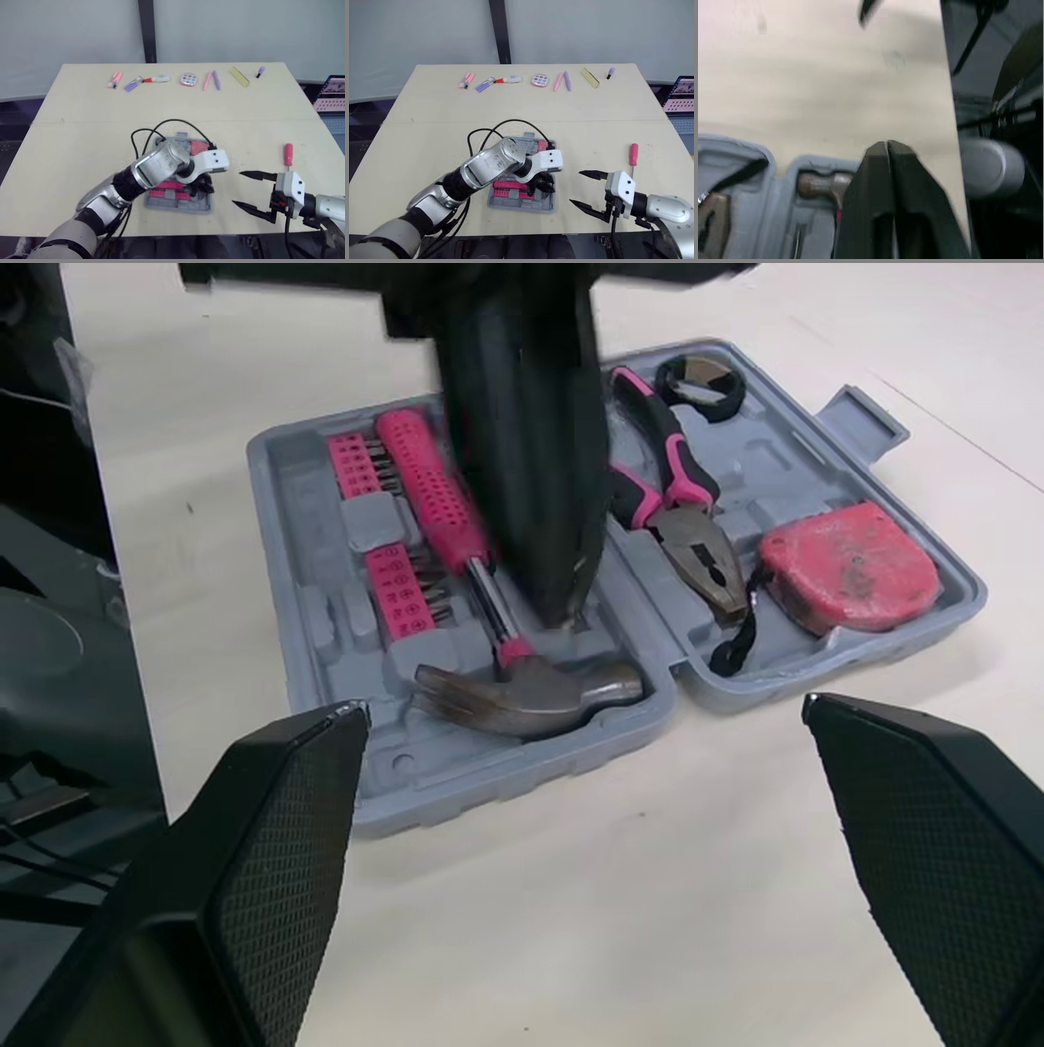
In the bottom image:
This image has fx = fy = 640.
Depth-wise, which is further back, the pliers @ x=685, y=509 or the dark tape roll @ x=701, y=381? The dark tape roll
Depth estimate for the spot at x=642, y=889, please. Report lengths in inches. 7.4 inches
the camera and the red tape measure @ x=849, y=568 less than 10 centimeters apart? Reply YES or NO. NO
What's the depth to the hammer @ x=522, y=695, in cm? 21.0 centimeters
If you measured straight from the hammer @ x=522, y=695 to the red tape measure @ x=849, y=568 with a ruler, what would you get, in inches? 5.3 inches
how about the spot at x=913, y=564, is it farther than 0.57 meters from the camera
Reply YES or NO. NO
